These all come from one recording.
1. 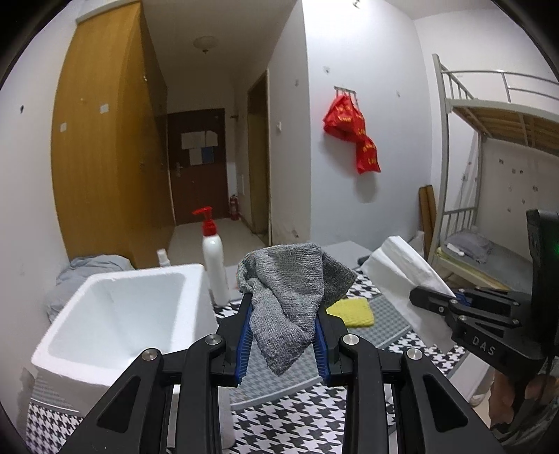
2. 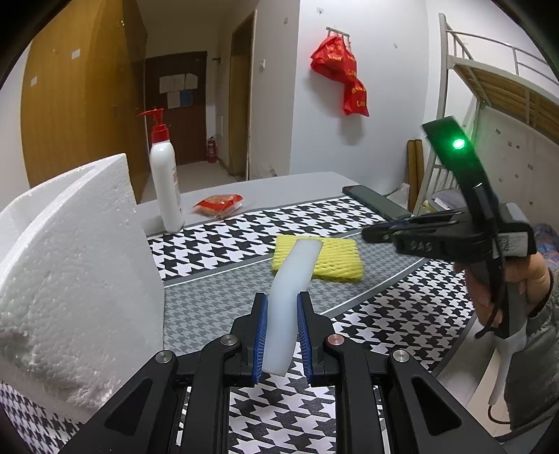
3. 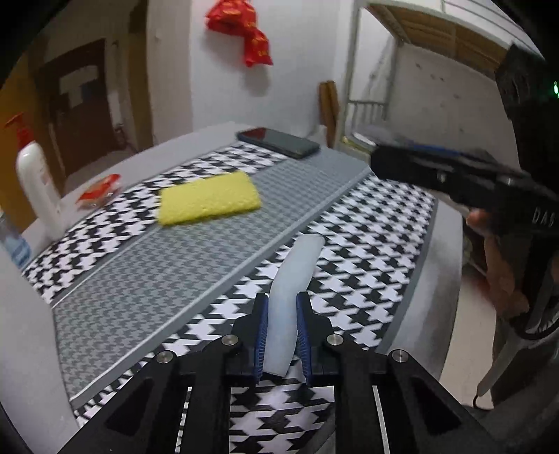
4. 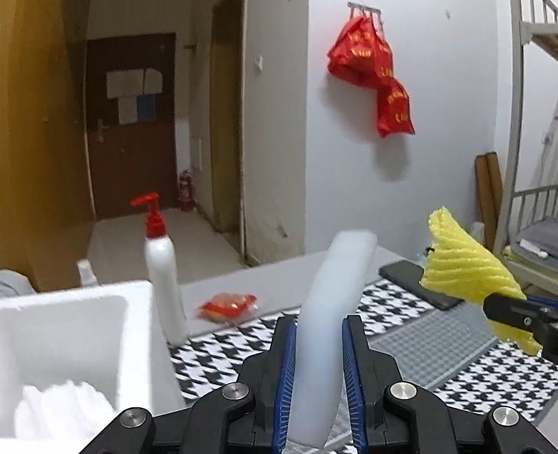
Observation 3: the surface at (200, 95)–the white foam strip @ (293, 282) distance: 133.0 centimeters
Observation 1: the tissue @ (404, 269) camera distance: 18.1 centimeters
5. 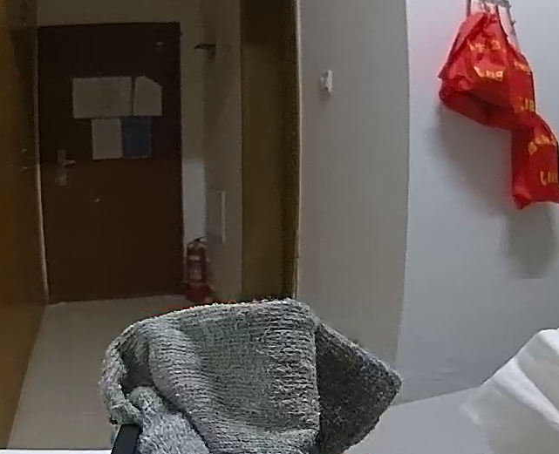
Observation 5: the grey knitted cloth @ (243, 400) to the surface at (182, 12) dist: 402.3 centimeters
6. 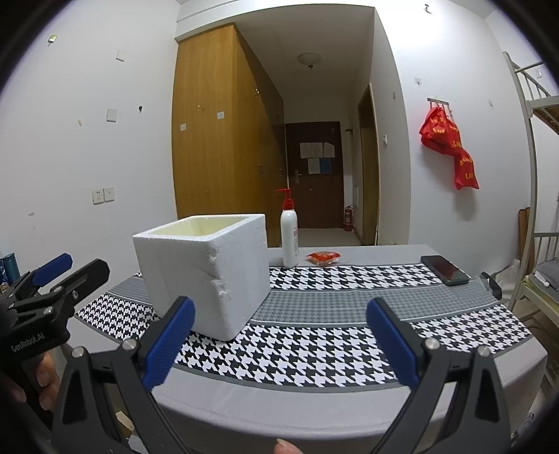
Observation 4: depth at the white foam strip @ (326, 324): 12.5 centimeters
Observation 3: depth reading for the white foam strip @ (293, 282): 13.4 centimeters
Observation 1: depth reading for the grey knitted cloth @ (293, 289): 11.2 centimeters
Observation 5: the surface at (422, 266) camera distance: 152.3 centimeters
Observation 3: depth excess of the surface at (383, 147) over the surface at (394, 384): 3.9 centimeters
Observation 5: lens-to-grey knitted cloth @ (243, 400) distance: 10.8 centimeters
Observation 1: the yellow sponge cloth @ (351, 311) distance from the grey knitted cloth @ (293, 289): 30.6 centimeters
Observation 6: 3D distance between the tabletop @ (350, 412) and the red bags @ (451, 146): 155.4 centimeters
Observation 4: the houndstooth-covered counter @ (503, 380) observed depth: 31.3 centimeters
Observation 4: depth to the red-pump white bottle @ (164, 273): 39.3 centimeters
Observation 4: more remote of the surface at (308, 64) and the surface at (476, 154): the surface at (476, 154)
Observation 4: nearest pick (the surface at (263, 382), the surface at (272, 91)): the surface at (263, 382)
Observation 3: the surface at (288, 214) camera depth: 23.2 centimeters
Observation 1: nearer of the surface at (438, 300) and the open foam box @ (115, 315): the surface at (438, 300)
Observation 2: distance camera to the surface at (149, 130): 266.9 centimeters
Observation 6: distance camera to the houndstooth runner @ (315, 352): 25.7 centimeters
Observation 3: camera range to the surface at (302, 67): 138.4 centimeters
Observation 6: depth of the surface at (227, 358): 25.5 centimeters
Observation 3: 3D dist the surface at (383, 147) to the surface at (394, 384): 10.1 centimeters
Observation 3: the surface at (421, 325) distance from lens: 14.3 centimeters
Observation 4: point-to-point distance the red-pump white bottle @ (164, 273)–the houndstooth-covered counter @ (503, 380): 43.7 centimeters
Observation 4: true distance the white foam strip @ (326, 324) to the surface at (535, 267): 150.1 centimeters
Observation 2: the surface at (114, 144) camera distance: 122.5 centimeters
